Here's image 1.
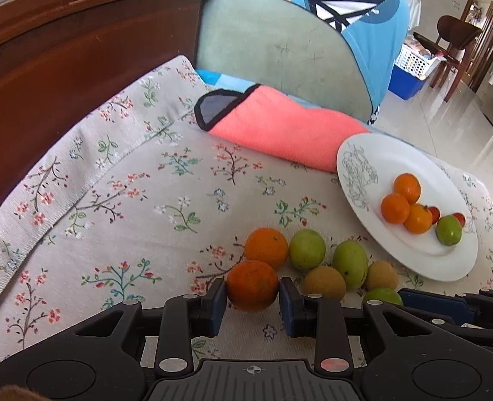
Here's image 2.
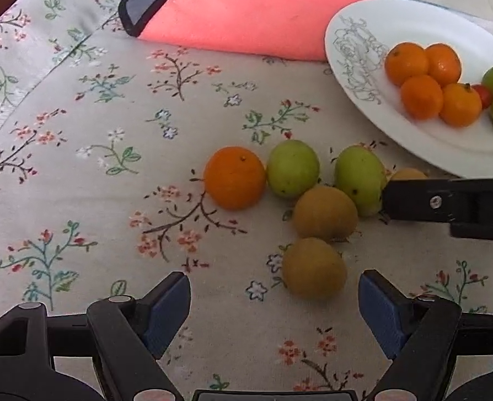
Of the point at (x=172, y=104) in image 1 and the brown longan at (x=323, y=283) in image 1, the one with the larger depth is the point at (x=172, y=104) in image 1.
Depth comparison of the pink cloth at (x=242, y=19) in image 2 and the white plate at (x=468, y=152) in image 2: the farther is the pink cloth.
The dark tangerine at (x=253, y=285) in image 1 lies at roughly 14.0 centimetres from the camera.
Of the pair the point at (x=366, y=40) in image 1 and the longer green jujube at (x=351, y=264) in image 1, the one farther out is the point at (x=366, y=40) in image 1.
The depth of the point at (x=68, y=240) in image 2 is 19.5 centimetres.
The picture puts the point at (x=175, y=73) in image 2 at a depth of 27.2 centimetres.
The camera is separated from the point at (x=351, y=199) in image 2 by 20.0 centimetres.
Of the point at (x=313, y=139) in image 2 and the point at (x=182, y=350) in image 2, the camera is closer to the point at (x=182, y=350) in image 2.
